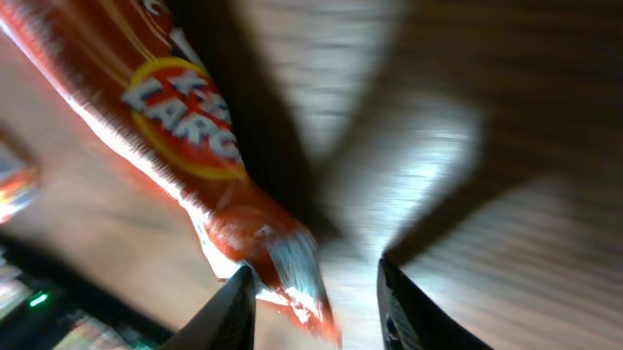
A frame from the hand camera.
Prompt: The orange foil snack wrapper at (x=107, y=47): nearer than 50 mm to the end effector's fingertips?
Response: No.

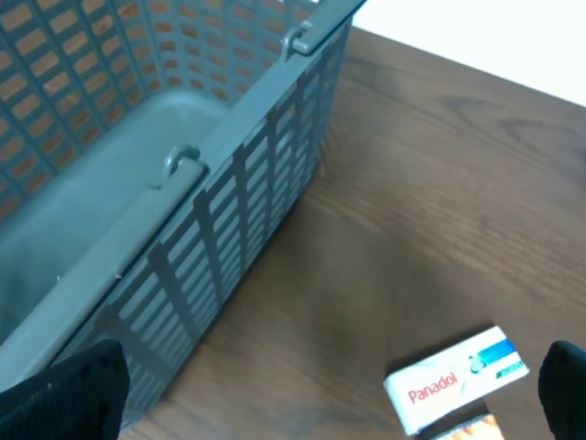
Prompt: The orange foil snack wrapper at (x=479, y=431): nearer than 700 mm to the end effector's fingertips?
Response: Yes.

